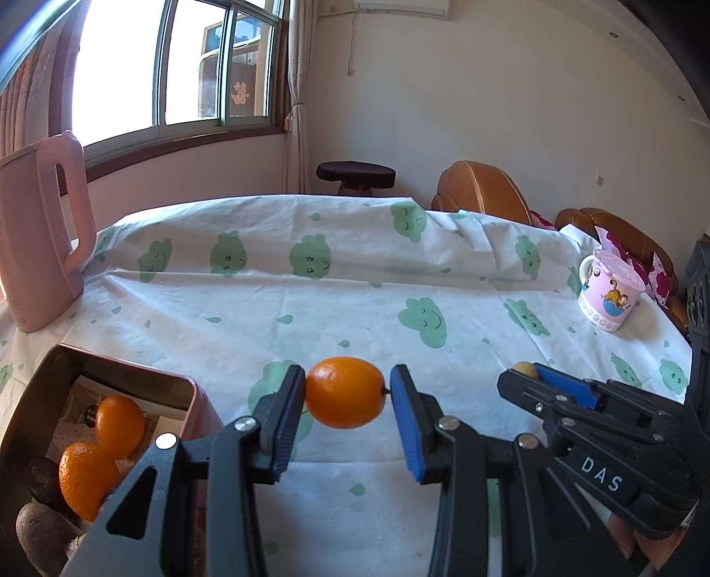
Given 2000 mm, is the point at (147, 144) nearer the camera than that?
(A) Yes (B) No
A
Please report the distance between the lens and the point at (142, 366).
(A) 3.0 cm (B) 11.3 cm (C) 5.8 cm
B
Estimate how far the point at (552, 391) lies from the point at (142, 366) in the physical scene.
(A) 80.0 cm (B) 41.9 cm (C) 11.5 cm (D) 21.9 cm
D
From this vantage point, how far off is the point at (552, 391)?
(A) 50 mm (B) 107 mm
B
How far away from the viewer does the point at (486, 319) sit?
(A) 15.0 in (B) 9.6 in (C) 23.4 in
B
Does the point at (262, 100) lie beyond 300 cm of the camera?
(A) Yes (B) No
B
